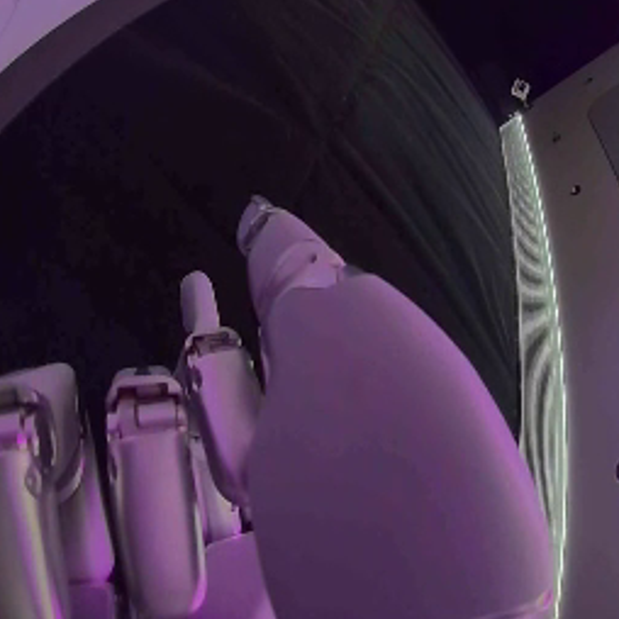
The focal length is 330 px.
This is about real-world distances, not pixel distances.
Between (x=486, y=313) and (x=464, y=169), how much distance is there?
2.273 ft

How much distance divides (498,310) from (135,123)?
59.41 inches

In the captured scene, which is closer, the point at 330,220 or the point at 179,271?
the point at 179,271

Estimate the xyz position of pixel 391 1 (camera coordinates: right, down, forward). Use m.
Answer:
(0.556, -1.656, 1.824)

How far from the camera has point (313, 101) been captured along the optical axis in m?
0.969

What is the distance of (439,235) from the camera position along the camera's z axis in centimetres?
122.0

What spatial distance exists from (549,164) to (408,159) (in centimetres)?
165.3

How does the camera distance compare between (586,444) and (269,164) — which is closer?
(269,164)

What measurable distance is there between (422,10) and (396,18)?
85.1cm

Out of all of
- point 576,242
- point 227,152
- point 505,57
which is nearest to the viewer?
point 227,152

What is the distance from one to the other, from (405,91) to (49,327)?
5.229 feet

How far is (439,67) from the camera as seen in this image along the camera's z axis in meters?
1.964

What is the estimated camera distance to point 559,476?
1.085 meters

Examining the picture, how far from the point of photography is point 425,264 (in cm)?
109.1

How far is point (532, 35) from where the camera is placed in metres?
2.162

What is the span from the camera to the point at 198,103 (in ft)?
2.331

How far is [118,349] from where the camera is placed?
19.20 inches

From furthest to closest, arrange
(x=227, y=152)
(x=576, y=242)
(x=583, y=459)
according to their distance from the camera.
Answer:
(x=576, y=242), (x=583, y=459), (x=227, y=152)

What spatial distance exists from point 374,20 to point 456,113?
2.349 feet

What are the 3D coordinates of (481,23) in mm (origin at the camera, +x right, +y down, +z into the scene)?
(1532, -2053, 2312)

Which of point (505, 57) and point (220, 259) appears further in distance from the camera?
point (505, 57)

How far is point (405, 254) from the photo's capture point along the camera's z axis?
1.035 metres

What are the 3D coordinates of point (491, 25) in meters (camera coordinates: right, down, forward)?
(1.615, -2.033, 2.287)
